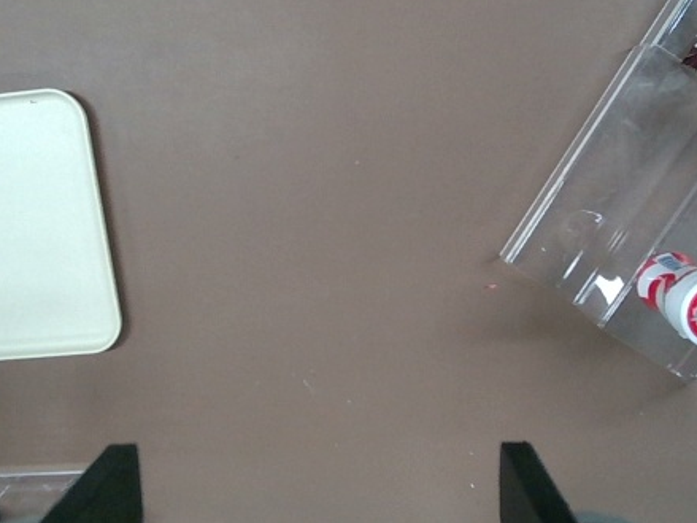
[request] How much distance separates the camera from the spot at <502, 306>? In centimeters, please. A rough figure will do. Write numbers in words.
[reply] sixty-one centimetres
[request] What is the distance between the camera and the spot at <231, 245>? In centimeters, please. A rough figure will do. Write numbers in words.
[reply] sixty-two centimetres
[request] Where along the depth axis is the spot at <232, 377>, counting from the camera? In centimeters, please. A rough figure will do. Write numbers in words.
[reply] sixty-five centimetres
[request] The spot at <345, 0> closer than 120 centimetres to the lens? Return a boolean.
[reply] true
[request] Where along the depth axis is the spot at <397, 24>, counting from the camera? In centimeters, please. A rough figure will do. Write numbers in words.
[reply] fifty-six centimetres
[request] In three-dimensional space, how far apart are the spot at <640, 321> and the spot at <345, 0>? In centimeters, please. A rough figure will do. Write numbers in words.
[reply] forty centimetres
